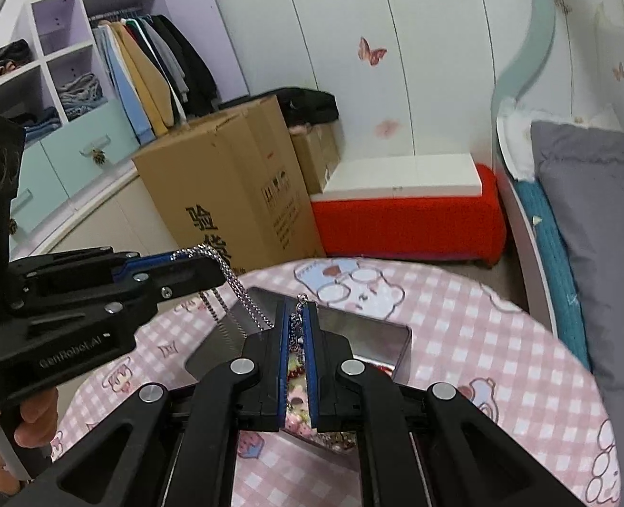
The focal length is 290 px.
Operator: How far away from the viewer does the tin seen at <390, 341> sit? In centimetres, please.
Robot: about 17.6 cm
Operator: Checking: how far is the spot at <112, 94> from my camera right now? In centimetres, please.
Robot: about 81.6 cm
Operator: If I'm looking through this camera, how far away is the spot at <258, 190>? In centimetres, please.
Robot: about 81.2 cm
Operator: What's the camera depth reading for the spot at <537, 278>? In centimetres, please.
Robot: about 59.5 cm
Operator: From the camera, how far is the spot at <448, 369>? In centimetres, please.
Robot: about 20.9 cm
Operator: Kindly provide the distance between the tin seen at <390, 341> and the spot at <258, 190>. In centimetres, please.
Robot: about 70.5 cm
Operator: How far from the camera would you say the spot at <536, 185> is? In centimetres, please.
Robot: about 74.8 cm
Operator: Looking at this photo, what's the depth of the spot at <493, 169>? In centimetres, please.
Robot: about 109.4 cm
